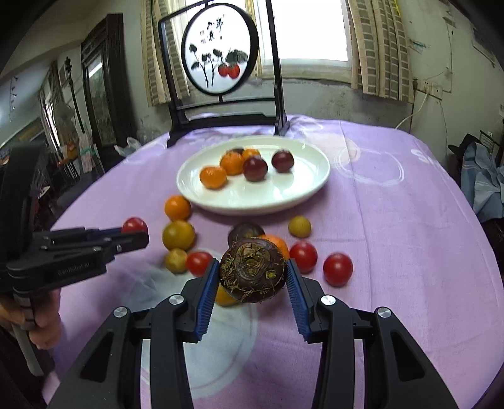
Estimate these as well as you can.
In a horizontally flipped print of this photo, which half, right or left, should you tell a friend to check for the red tomato at (338, 267)?
Left
If only the right half of the picture were blacked out, would the red tomato at (338, 267) be mostly blacked out too?
Yes
